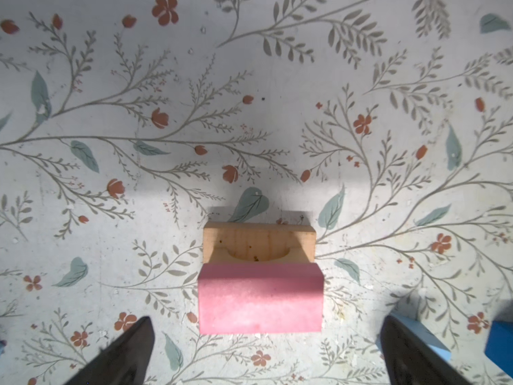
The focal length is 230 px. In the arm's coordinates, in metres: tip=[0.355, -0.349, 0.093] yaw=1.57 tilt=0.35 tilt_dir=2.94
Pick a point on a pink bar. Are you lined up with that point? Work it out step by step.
Pink bar: pixel (267, 298)
Where the gripper would land: (262, 305)
Offset right in the picture ≈ 0.003 m
Offset up in the picture ≈ 0.003 m
Picture right, in the arm's axes = (cos(yaw), sin(yaw)) = (cos(1.57), sin(1.57)) = (0.001, 1.000)
Picture up, in the arm's axes = (-sin(yaw), cos(yaw)) = (-1.000, 0.001)
Move = offset right × picture right + offset up × picture up = 0.003 × (0.001, 1.000) + 0.003 × (-1.000, 0.001) = (-0.003, 0.003) m
Target = tip + move = (0.355, -0.349) + (-0.003, 0.003) = (0.352, -0.346) m
Distance to move = √((-0.003)² + 0.003²) = 0.004 m
Lined up (within 0.02 m)? 0.004 < 0.02, so yes
